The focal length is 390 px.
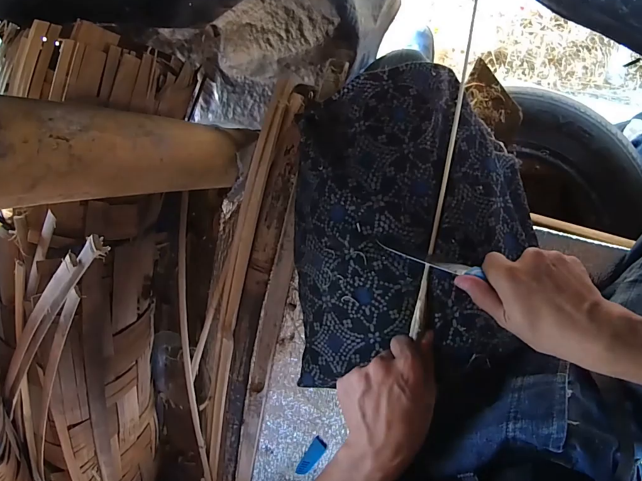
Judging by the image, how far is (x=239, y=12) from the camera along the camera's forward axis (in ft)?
1.898

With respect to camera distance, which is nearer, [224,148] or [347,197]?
[347,197]

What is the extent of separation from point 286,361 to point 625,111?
994mm

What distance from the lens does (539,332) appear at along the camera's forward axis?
0.252 meters

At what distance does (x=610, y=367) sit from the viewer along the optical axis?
0.216m

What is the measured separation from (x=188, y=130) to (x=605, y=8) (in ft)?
1.815

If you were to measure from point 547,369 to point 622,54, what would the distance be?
0.978 meters

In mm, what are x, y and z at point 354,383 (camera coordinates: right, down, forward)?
(23, 117, 301)

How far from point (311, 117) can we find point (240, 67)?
394 mm

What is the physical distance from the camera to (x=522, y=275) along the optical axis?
0.270 metres

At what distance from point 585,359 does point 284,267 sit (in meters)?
0.388

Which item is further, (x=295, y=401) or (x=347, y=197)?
(x=295, y=401)

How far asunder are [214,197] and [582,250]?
1.753ft

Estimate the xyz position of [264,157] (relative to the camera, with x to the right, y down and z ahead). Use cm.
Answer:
(-7.6, -10.6, 49.3)

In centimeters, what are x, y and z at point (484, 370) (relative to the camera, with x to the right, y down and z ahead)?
(14.2, 12.3, 31.6)

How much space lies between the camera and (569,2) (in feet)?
1.243

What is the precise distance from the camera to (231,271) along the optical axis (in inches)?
21.61

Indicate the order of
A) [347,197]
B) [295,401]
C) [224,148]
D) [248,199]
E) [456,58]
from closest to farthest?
[347,197] < [224,148] < [248,199] < [295,401] < [456,58]

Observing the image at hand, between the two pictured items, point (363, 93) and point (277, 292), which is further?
point (277, 292)

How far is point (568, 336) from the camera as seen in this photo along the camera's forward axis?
23.7 centimetres

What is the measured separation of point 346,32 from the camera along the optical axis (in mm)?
490

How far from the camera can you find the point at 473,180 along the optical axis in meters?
0.352

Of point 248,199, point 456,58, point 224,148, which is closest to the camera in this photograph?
point 224,148
